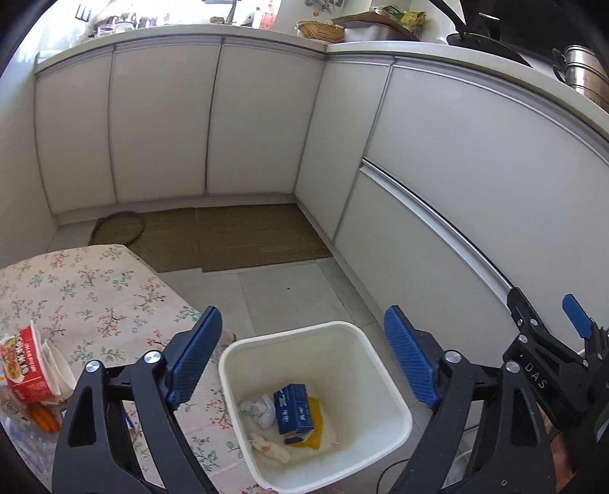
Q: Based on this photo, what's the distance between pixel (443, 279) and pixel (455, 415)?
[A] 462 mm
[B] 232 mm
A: [A]
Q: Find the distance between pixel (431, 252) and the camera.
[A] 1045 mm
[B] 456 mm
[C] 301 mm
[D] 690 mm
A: [B]
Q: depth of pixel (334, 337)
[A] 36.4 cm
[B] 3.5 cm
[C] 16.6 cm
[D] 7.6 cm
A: [A]
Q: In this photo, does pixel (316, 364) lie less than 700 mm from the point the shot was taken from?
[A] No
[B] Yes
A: [B]
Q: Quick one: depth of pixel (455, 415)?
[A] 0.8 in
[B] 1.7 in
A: [B]
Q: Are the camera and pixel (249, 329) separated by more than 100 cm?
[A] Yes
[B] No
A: [B]
